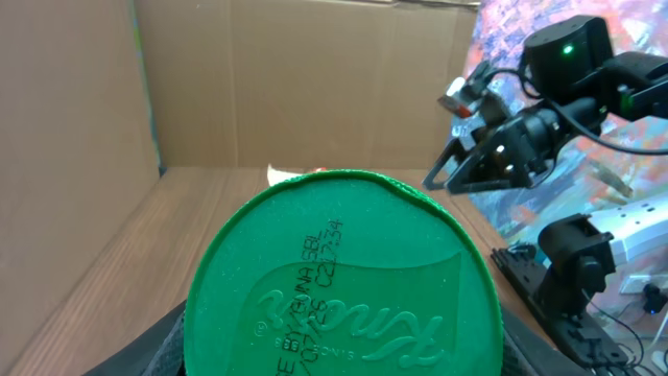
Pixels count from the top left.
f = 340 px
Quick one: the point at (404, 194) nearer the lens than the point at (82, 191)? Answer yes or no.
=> yes
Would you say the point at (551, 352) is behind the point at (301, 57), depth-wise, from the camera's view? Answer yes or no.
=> no
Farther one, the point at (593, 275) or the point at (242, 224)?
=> the point at (593, 275)
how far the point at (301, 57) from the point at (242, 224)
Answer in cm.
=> approx. 83.4 centimeters
